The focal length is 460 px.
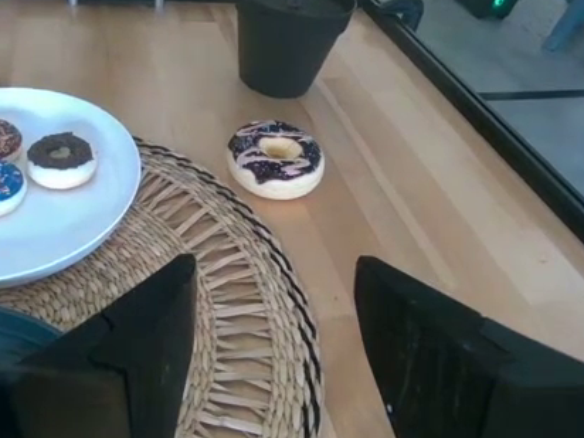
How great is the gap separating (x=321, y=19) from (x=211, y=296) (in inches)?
10.67

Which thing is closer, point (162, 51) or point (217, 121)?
point (217, 121)

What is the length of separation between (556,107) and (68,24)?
2823 millimetres

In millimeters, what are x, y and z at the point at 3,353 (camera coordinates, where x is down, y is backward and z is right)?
(71, -226, -151)

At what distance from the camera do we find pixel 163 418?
7.6 cm

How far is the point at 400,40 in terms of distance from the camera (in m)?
0.644

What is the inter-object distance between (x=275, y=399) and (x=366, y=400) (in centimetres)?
5.8

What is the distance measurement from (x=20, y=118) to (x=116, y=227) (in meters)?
0.138

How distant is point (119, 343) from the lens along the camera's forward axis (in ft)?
0.210

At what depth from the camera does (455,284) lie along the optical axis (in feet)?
1.215

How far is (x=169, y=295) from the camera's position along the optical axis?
0.081 meters

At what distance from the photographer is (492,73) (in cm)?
284.3

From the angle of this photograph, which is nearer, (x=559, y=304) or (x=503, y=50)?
(x=559, y=304)

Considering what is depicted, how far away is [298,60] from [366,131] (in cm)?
10.0

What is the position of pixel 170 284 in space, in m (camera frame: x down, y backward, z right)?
(0.012, -0.086, -0.023)

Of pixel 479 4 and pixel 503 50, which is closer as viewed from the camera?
pixel 503 50

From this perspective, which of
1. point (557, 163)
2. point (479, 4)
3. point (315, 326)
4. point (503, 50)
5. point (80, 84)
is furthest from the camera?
point (479, 4)

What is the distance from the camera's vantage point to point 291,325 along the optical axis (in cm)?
30.4

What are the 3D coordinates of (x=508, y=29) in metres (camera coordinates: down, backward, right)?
(-1.341, -3.410, 1.509)

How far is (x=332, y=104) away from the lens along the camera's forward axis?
0.508 meters

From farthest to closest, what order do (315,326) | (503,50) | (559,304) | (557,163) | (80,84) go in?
(503,50)
(557,163)
(80,84)
(559,304)
(315,326)

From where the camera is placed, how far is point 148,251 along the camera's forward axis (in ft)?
1.026

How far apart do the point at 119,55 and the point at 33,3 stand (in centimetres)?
15.9
